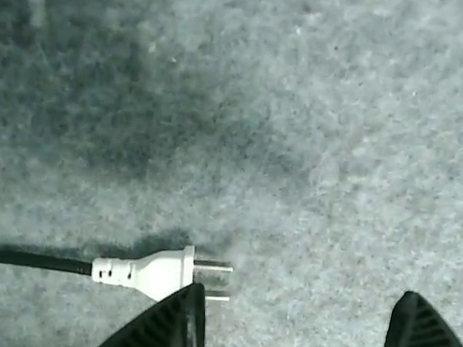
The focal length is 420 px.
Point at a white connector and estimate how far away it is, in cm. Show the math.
Pixel: (166, 271)
Endpoints: (92, 274), (230, 272)
Span in the image = sqrt((230 - 92)**2 + (274 - 272)**2) = 138 px
Physical span ~ 5.3 cm
Distance = focal length * physical span / span in the image = 420 * 5.3 / 138 = 16.1 cm
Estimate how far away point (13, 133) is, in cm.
15.3
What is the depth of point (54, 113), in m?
0.15
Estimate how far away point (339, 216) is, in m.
0.16
